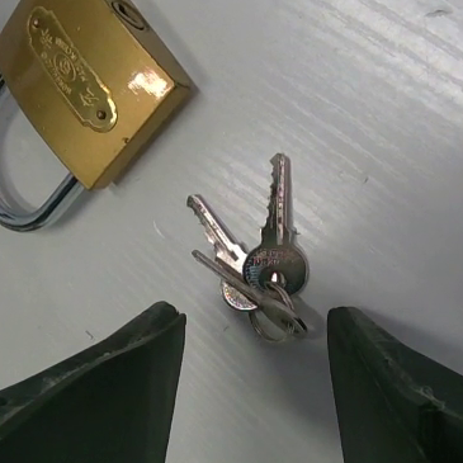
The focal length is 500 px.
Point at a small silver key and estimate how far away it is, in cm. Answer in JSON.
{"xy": [279, 313], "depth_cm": 15.5}
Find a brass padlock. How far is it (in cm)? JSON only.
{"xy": [95, 81], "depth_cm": 15.7}
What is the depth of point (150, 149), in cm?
17.1
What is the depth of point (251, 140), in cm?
15.5
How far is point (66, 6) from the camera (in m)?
0.157
